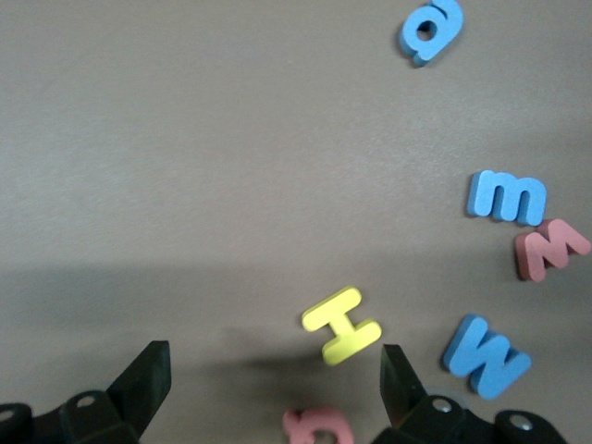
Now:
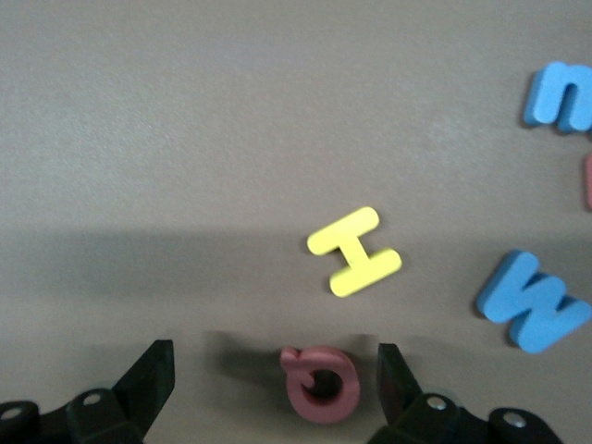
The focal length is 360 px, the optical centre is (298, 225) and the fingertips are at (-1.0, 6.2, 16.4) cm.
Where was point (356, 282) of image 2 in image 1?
[344, 351]
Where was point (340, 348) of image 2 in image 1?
[335, 407]
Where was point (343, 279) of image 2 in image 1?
[333, 349]
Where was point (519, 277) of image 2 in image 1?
[474, 337]
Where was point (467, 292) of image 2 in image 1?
[435, 352]
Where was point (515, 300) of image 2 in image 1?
[473, 356]
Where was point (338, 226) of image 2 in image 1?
[328, 304]
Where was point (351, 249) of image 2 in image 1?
[340, 323]
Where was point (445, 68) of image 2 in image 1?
[404, 172]
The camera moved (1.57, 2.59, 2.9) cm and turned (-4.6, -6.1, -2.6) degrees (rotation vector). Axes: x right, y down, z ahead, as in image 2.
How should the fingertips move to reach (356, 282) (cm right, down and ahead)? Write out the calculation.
In image 1: (344, 351)
Lens distortion: small
Corrected for the turn = (344, 351) rotated by (4.6, 6.1, 2.6) degrees = (377, 324)
Shift in y = 324 - 282 = 42 px
Pixels from centre = 324 - 225 = 99 px
Depth = (focal length * move down - pixels from centre * move ahead) / shift = (360 * 2.59 - 99 * 2.9) / 42 = (932.4 - 287.1) / 42 = 645.3 / 42 = 15.4 cm
Right of the camera = (x - centre x) * depth / focal length = (356 - 298) * 15.4 / 360 = 2.5 cm
Down from the camera = (y - centre y) * depth / focal length = (282 - 225) * 15.4 / 360 = 2.4 cm
Offset = (right, down, depth) - fingertips = (2.5, 2.4, 15.4) - (-1.0, 6.2, 16.4) = (3.5, -3.8, -1.0) cm
Would closing now pinch that exact spot? no
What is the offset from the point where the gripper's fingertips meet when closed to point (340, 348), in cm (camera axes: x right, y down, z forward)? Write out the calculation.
In image 1: (335, 407)
Lens distortion: small
Corrected for the turn = (335, 407) rotated by (4.6, 6.1, 2.6) degrees = (365, 377)
Shift in y = 377 - 348 = 29 px
Pixels from centre = 377 - 225 = 152 px
Depth = (focal length * move down - pixels from centre * move ahead) / shift = (360 * 2.59 - 152 * 2.9) / 29 = (932.4 - 440.8) / 29 = 491.6 / 29 = 17.0 cm
Right of the camera = (x - centre x) * depth / focal length = (340 - 298) * 17.0 / 360 = 2.0 cm
Down from the camera = (y - centre y) * depth / focal length = (348 - 225) * 17.0 / 360 = 5.8 cm
Offset = (right, down, depth) - fingertips = (2.0, 5.8, 17.0) - (-1.0, 6.2, 16.4) = (3.0, -0.4, 0.6) cm
Would closing now pinch that exact spot? maybe
